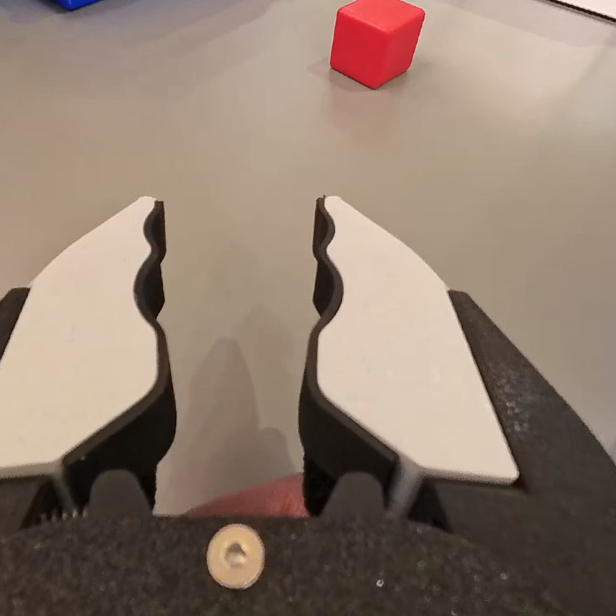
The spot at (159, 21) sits 33cm from the camera.
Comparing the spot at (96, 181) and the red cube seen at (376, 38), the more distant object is the red cube seen at (376, 38).
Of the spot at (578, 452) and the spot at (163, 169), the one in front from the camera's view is the spot at (578, 452).
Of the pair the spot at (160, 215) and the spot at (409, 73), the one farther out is the spot at (409, 73).
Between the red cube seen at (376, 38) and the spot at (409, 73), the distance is 5cm.
